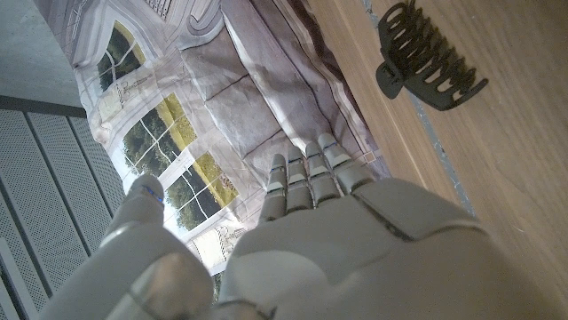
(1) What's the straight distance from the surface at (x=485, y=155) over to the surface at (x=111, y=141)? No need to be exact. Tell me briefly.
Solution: 83 cm or so.
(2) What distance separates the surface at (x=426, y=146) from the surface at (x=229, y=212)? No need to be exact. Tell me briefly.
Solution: About 47 cm, straight-line.
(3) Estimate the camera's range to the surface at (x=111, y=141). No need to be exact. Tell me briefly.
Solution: 61 cm, roughly.
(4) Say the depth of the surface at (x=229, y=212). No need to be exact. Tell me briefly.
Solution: 56 cm from the camera.
